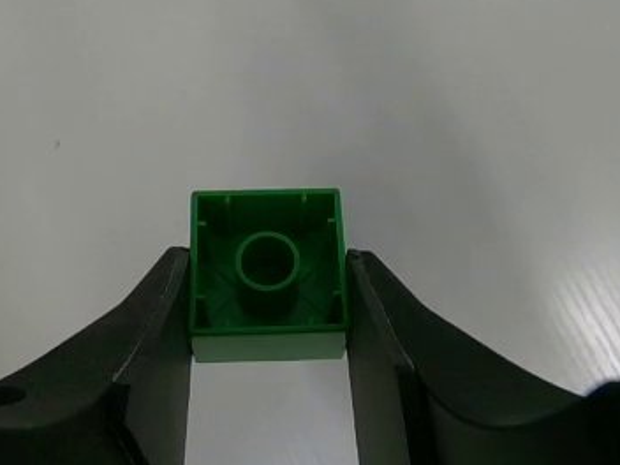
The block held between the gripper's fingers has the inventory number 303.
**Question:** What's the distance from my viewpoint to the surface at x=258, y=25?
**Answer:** Roughly 353 mm

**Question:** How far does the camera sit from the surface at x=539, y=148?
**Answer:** Roughly 310 mm

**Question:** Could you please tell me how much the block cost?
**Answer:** I'm sorry, but the photo doesn't show what the block cost.

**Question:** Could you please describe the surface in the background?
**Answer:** A plain, pale grey surface

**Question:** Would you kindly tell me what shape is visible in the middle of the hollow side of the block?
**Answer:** A round, hollow tube

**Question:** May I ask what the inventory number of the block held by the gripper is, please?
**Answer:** The block's inventory number is 303.

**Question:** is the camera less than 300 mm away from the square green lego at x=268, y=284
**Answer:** Yes

